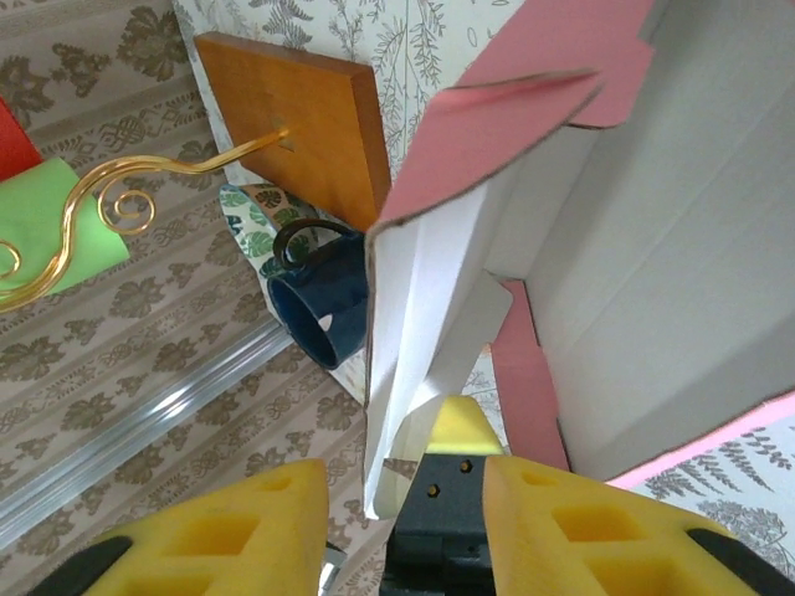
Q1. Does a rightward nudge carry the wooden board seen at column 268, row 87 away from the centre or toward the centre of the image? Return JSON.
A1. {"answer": "toward the centre"}

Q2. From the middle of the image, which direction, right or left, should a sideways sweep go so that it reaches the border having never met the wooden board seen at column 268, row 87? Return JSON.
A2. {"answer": "right"}

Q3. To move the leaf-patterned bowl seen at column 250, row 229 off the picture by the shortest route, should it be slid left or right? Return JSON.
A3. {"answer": "left"}

